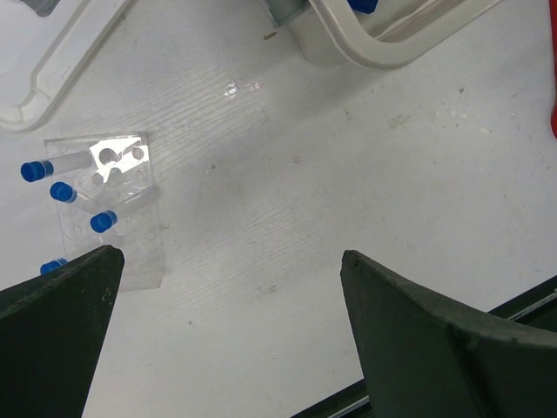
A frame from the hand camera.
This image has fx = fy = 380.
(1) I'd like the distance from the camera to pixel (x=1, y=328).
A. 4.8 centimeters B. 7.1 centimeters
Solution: B
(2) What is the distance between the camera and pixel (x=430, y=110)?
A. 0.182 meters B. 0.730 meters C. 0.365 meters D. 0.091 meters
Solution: C
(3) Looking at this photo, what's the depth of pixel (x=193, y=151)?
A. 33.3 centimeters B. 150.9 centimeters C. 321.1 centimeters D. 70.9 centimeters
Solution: A
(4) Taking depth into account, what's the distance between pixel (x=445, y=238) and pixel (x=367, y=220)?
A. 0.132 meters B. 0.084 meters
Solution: B
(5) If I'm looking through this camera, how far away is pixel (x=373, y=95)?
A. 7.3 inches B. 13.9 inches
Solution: B
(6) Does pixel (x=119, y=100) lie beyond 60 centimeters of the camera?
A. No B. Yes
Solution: A
